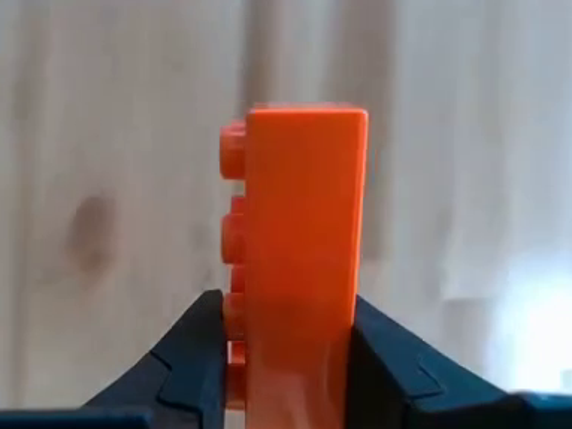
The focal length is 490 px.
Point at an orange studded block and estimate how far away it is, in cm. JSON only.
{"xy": [294, 151], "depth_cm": 7.8}
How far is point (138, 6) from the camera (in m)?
0.219
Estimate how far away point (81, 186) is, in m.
0.213
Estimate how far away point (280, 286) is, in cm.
8.5
